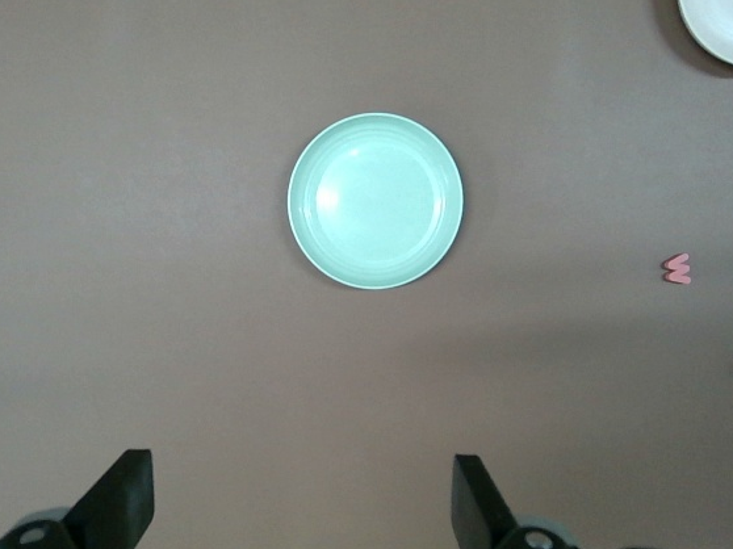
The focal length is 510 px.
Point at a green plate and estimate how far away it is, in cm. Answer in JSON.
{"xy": [375, 188], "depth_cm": 60.1}
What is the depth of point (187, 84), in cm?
60.2
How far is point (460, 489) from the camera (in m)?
0.142
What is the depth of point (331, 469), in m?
0.650
